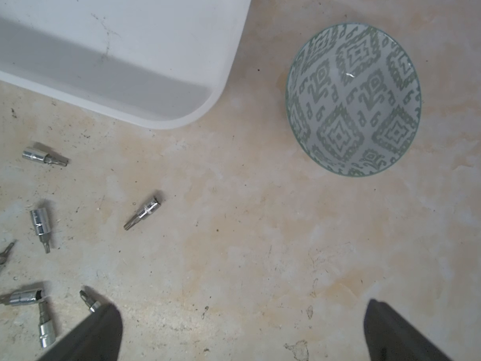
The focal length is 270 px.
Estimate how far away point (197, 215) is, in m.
0.252
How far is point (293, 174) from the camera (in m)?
0.265
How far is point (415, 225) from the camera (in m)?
0.280
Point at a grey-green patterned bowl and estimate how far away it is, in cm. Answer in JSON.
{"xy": [355, 101], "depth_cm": 26.2}
